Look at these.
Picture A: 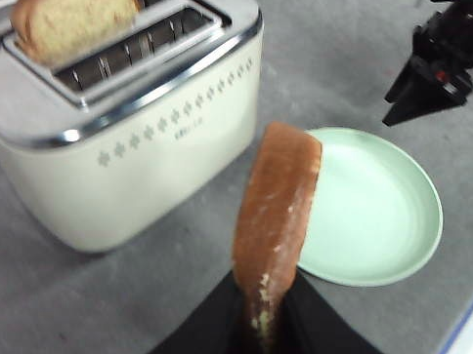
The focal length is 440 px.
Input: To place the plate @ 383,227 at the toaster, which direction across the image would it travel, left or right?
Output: left
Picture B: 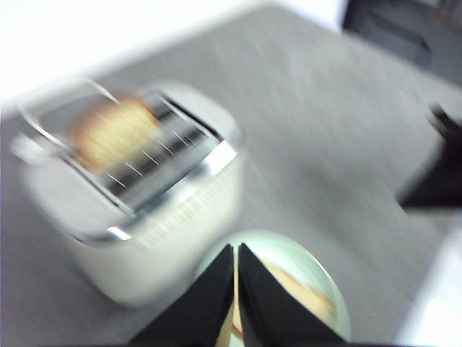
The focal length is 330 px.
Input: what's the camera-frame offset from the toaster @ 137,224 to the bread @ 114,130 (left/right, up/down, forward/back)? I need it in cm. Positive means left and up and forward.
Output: [+4.2, +10.4, +4.8]
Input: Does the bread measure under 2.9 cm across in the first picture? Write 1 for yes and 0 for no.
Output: 1
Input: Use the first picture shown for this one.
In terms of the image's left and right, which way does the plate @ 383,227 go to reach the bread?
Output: left
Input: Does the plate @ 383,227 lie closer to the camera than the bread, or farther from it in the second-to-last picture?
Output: farther
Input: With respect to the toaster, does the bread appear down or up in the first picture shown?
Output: down
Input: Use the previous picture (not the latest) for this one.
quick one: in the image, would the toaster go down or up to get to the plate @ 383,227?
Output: down
